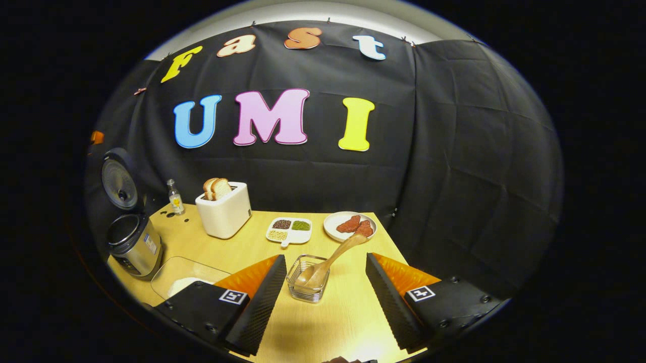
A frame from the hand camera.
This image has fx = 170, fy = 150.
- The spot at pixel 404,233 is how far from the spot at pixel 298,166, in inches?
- 31.4 inches.
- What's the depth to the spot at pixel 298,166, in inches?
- 30.0 inches.
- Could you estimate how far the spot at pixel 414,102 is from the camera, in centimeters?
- 76.2 centimeters.
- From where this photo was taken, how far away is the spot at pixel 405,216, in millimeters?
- 916 millimeters.
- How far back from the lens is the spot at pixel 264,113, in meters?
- 0.644 meters.
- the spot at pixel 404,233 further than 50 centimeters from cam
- Yep.
